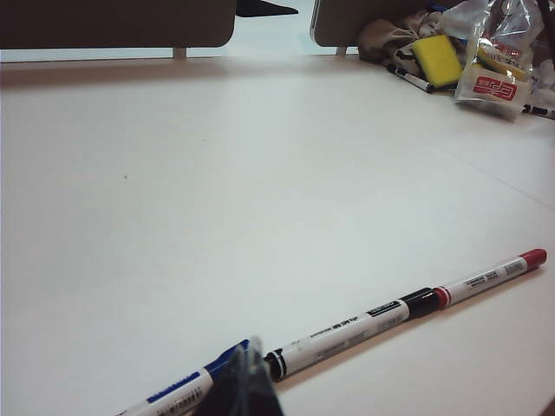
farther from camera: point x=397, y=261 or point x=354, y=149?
Point x=354, y=149.
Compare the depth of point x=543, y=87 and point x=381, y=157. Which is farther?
It's point x=543, y=87.
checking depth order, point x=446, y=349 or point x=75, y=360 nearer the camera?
Point x=75, y=360 is closer.
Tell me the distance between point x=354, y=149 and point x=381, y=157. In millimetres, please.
Around 36 millimeters.
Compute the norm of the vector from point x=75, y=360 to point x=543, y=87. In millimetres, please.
Just about 931 millimeters.
